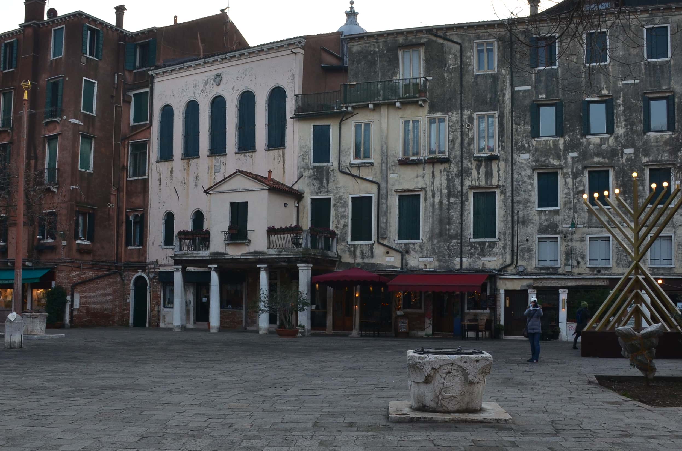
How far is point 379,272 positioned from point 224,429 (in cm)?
2297

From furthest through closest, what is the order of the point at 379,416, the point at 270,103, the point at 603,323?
the point at 270,103
the point at 603,323
the point at 379,416

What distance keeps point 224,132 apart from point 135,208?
685cm

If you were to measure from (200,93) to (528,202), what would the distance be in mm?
17323

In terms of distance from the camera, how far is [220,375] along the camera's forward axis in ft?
47.6

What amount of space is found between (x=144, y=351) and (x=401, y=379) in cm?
990

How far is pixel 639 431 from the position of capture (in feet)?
27.4

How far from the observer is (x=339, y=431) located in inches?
323

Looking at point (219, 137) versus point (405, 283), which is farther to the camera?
point (219, 137)

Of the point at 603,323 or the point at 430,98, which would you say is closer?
the point at 603,323

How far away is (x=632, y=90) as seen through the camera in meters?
29.2

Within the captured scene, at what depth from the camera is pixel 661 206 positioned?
2829 cm

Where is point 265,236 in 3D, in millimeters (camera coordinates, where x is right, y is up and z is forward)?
(-3363, -523, 31500)

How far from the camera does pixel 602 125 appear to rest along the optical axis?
2951 cm

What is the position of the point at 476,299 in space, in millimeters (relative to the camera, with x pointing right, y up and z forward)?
(5834, -3197, 30261)

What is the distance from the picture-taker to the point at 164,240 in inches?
1448

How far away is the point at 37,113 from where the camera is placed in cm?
3736

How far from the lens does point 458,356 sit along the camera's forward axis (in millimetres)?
9108

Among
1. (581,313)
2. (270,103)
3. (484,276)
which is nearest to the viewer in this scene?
(581,313)

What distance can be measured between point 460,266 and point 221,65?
1570 cm

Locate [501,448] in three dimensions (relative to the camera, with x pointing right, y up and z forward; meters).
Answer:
(1.69, -2.35, 7.33)

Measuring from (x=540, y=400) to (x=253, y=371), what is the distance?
22.2ft

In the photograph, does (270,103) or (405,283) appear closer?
(405,283)
